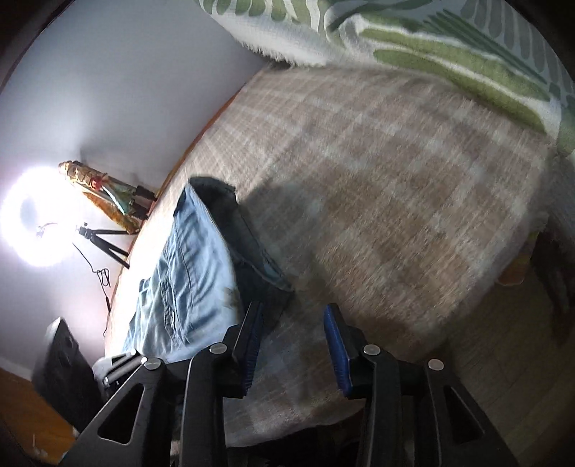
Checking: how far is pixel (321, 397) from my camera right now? 11.8cm
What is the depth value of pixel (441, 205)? 11.2cm
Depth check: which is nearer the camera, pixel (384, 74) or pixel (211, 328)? Pixel (211, 328)
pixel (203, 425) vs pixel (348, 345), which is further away Pixel (348, 345)
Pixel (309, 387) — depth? 12.5cm
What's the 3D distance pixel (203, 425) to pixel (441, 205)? 15.6cm
